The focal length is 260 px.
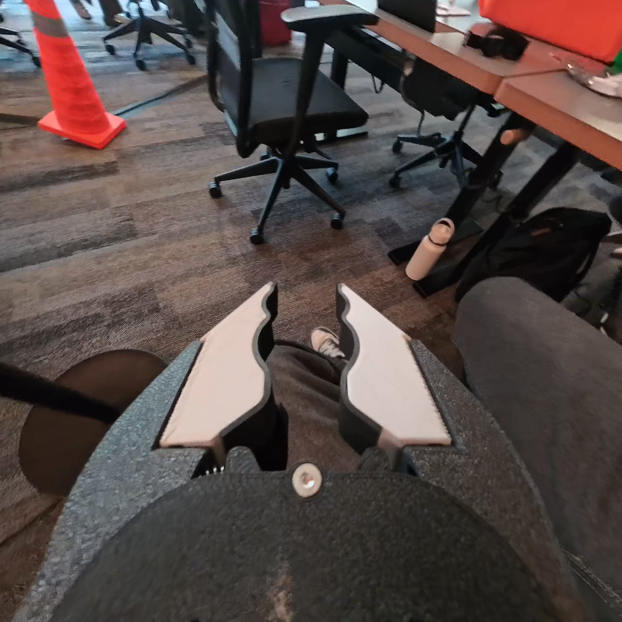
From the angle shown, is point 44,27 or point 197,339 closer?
point 197,339

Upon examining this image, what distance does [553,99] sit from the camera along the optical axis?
496 mm

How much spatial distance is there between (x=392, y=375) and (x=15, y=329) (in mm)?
1270

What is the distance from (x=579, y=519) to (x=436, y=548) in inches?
10.34

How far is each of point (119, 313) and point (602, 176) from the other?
2922 millimetres

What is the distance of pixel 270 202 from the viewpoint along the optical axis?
3.726 ft

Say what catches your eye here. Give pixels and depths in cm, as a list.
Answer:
- orange cone [70,77]: 122.2 cm
- shoe [325,341]: 88.7 cm
- white bottle [428,250]: 99.0 cm
- black office chair [286,100]: 91.0 cm
- black backpack [539,249]: 78.7 cm

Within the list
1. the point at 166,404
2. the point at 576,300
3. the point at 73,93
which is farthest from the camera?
the point at 73,93

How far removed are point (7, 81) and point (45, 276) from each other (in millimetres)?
1845

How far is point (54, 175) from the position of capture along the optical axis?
1.281 meters

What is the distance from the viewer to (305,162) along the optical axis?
125.2 cm

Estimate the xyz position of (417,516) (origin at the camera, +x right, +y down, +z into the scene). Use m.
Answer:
(0.019, 0.037, 0.047)

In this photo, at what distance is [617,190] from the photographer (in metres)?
1.689

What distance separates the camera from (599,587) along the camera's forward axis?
0.172 metres

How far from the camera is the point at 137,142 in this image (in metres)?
1.495

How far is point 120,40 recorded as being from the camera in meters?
2.238

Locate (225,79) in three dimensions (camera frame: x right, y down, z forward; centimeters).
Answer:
(-28.8, -78.5, 88.4)

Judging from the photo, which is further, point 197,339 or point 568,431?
point 197,339
